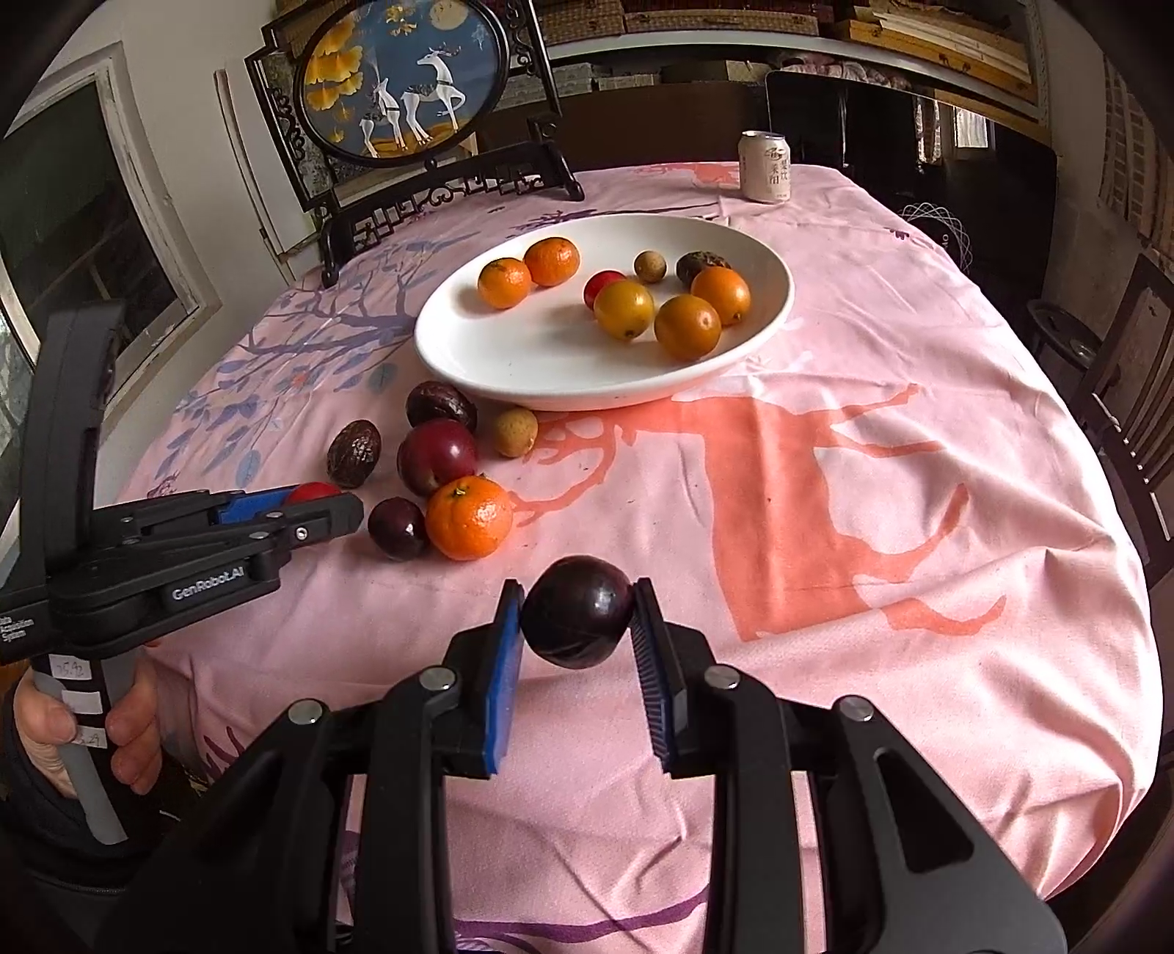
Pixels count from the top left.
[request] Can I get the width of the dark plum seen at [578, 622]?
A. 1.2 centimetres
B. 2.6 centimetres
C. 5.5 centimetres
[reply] B
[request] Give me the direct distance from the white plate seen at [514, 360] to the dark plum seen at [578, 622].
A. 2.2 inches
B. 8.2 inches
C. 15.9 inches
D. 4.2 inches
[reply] B
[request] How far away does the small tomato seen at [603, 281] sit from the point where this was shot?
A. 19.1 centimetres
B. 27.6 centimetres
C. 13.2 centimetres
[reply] B
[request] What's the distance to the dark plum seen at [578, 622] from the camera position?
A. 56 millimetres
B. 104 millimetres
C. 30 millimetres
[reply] B
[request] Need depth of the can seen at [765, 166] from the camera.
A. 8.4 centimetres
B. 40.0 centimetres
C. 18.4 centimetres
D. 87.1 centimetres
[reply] B
